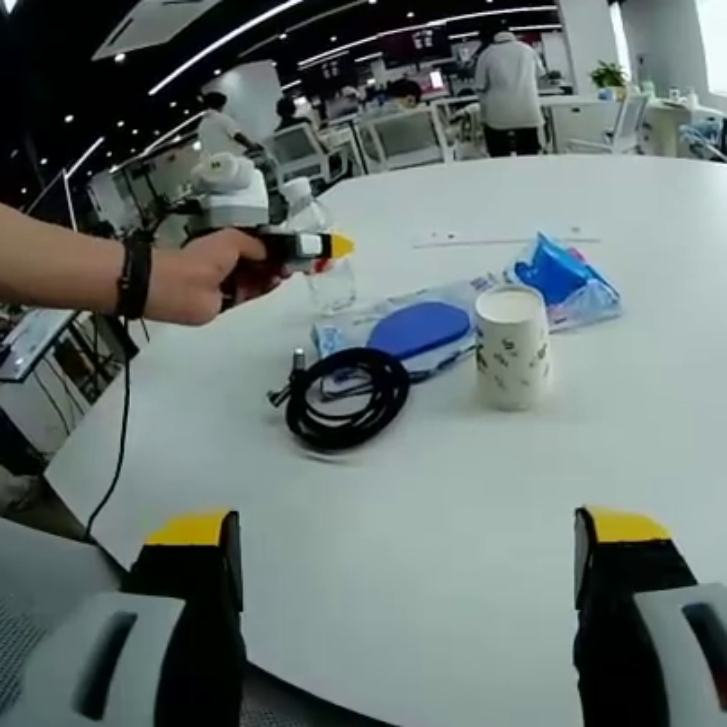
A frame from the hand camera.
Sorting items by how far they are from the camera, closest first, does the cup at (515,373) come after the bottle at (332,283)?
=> No
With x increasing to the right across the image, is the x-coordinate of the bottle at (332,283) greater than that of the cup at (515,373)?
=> No
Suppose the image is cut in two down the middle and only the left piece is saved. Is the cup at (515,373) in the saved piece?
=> No
